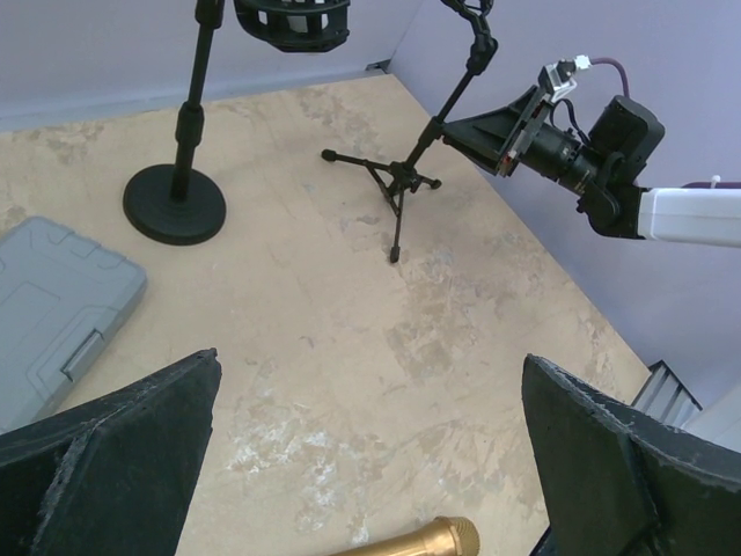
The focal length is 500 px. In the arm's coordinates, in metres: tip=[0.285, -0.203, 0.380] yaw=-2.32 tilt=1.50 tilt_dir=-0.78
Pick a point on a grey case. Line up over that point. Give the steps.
Grey case: pixel (6, 336)
Spot straight below the gripper: (206, 553)
Offset right in the image ≈ -0.189 m
Offset up in the image ≈ 0.131 m
Image right, in the arm's axes = (cos(yaw), sin(yaw)) = (cos(-2.32), sin(-2.32)) = (-0.681, -0.732)
Image up, in the arm's axes = (-sin(yaw), cos(yaw)) = (0.732, -0.681)
Move = offset right · image right + offset up · image up = -0.189 · (-0.681, -0.732) + 0.131 · (0.732, -0.681) = (0.225, 0.049) m
New position = tip + move = (0.285, -0.203) + (0.225, 0.049) = (0.510, -0.154) m
Distance to move = √(0.225² + 0.049²) = 0.230 m
Lined up before moving (within 0.02 m)? 0.230 ≥ 0.02, so no
